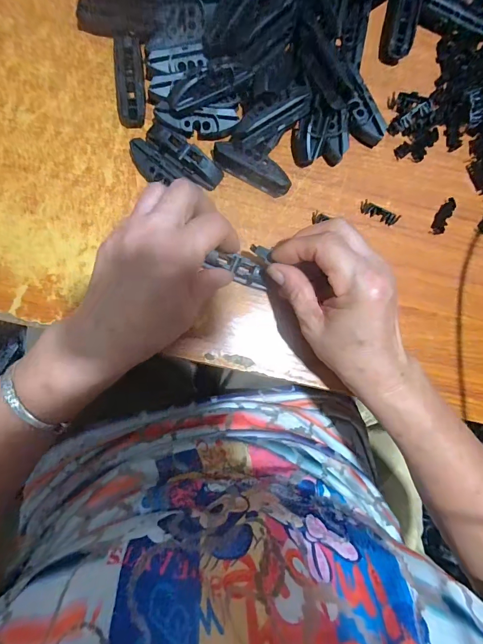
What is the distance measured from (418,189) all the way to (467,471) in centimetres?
24.6

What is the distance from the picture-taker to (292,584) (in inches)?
7.16

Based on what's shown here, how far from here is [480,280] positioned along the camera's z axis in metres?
0.33

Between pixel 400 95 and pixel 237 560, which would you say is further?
pixel 400 95

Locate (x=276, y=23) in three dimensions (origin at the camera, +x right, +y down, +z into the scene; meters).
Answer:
(0.029, -0.247, 0.287)

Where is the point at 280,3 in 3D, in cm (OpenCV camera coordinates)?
(3.2, -26.2, 28.6)

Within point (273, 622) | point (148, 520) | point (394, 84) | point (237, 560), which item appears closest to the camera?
point (273, 622)

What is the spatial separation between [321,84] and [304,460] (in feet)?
1.11

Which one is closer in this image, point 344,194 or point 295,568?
point 295,568

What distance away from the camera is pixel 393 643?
0.554 ft

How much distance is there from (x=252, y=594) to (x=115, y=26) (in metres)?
0.43

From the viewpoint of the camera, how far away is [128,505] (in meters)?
0.27

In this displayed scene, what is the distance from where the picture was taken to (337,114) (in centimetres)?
30.2

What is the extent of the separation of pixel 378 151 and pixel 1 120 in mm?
335

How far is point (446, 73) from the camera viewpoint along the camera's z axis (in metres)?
0.33

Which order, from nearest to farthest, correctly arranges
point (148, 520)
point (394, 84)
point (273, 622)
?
1. point (273, 622)
2. point (148, 520)
3. point (394, 84)

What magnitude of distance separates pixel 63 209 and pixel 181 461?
9.62 inches

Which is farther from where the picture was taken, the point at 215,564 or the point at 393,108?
the point at 393,108

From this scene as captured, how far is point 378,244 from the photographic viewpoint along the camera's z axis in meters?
0.32

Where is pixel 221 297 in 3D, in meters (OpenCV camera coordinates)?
(-0.018, -0.022, 0.303)

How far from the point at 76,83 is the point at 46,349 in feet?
0.80

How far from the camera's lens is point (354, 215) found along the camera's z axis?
0.32m

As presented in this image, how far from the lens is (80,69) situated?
0.997ft
